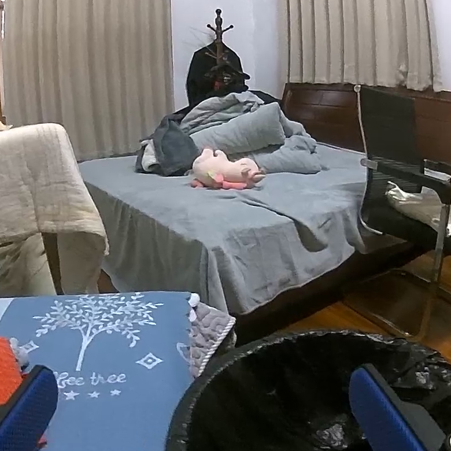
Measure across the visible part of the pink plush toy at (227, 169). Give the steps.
Physical size ≈ 29.1 cm
Edges: (192, 166), (262, 172)
Apparent size = √((262 − 192)² + (172 − 166)²) = 70 px
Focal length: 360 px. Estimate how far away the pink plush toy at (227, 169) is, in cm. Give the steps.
Depth = focal length × physical size ÷ apparent size = 360 × 29.1 ÷ 70 = 149.7 cm
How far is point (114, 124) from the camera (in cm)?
269.2
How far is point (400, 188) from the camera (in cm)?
129.0
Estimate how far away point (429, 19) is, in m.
1.609
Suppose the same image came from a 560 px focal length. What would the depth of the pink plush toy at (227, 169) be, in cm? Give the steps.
Depth = focal length × physical size ÷ apparent size = 560 × 29.1 ÷ 70 = 232.8 cm
